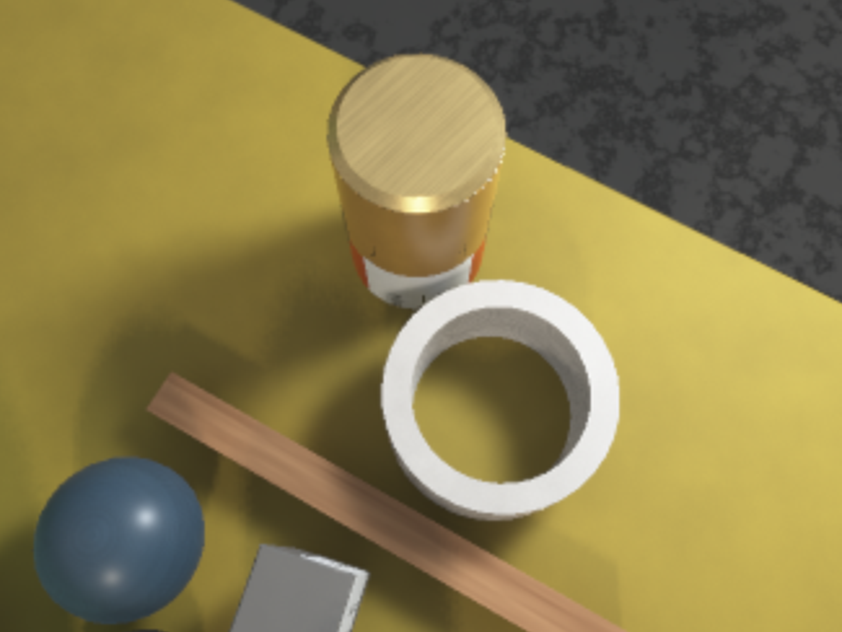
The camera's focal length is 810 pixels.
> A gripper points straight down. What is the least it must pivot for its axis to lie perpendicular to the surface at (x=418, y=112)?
Approximately 0 degrees
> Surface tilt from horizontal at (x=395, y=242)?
Approximately 90 degrees
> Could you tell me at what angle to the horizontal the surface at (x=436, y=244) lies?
Approximately 90 degrees
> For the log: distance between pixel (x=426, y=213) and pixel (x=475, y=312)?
Approximately 0.078 m
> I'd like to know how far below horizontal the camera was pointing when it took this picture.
Approximately 73 degrees
